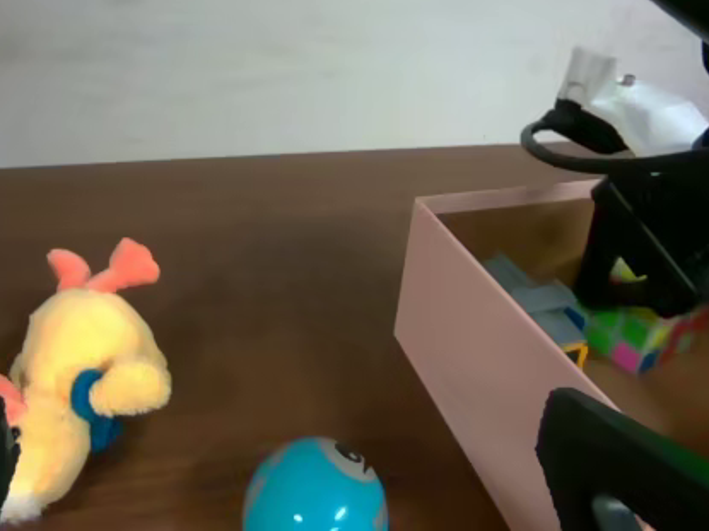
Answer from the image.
Question: If the camera were level and pointing due south, would the plush be toward the east or west?
Answer: east

Question: Sweeping your eyes right to left across the picture, which one do you see second, the ball or the plush?
Answer: the plush

Question: Which has less clearance from the photo's bottom edge, the plush or the ball?
Answer: the ball

Question: If this picture were rotated 90 degrees counterclockwise, which of the ball or the plush would be further left?
Answer: the plush

